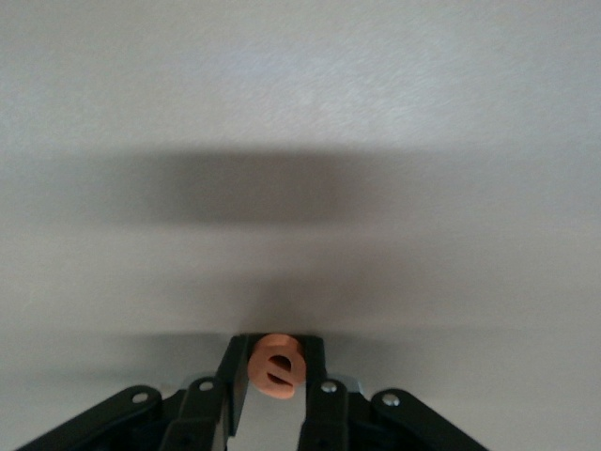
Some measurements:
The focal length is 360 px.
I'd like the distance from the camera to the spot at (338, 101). Looks like 13.5 cm.
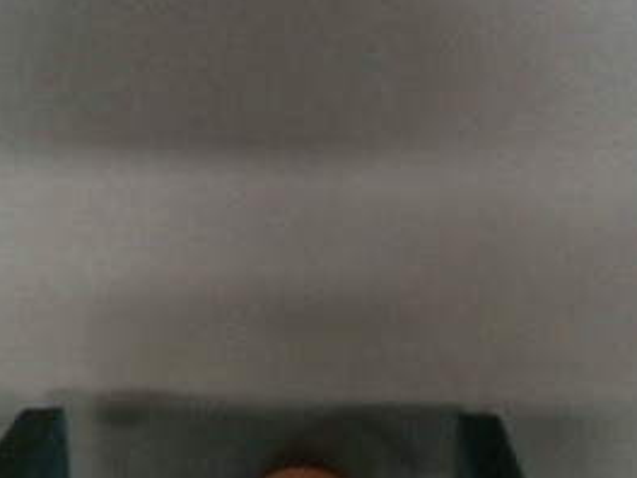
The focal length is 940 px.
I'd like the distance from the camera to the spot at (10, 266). Looks like 15.8 cm.
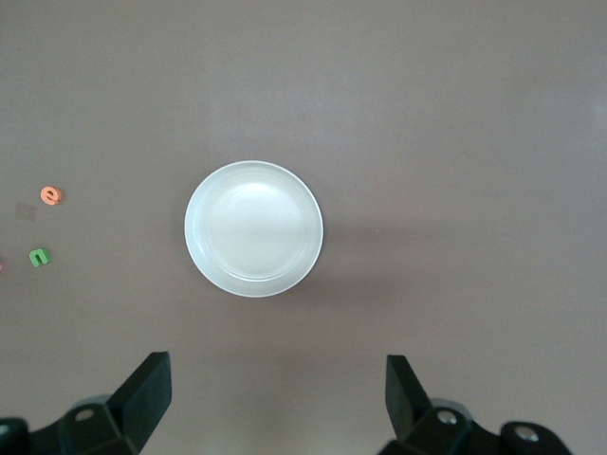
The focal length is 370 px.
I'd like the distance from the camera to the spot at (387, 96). Looks like 51.2 cm.
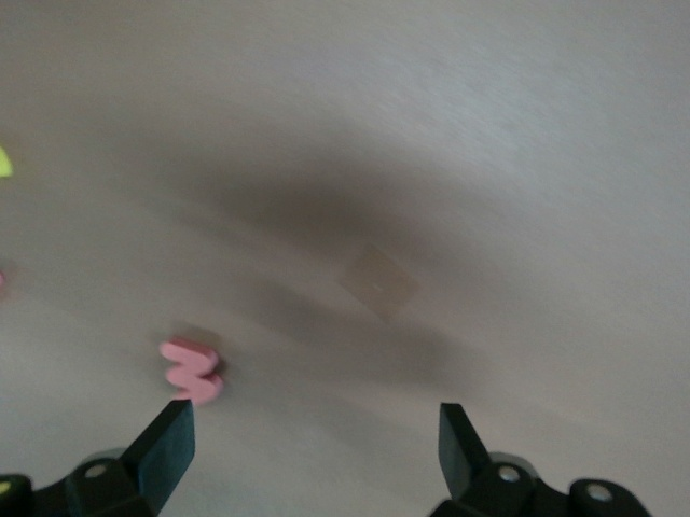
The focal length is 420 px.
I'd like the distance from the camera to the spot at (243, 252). Looks like 18.9 cm.
